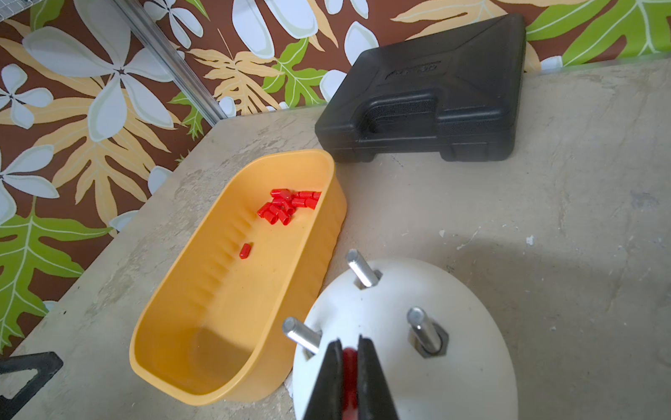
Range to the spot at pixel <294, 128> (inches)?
Roughly 20.8 in.

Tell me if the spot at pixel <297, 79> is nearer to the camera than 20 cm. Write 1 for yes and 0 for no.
0

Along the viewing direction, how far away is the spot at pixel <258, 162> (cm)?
About 37.4 cm from the camera.

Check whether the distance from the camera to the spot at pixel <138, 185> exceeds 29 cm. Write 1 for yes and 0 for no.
1

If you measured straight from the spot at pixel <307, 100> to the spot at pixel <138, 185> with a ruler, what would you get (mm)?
Roughly 425 mm.

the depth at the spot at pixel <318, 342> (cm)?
Estimated at 14.2 cm.

